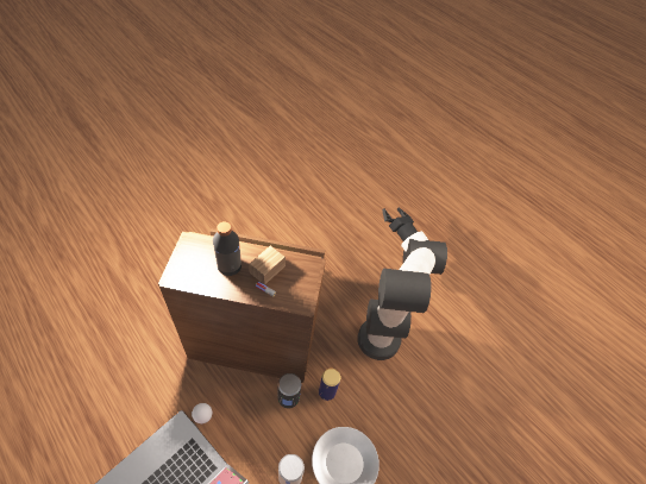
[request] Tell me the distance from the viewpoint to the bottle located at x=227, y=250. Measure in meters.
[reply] 1.01 meters
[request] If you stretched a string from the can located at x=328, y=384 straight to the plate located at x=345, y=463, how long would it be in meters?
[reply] 0.23 meters
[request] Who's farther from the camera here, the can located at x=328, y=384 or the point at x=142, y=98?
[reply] The point at x=142, y=98
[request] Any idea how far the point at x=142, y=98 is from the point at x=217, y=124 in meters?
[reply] 0.41 meters
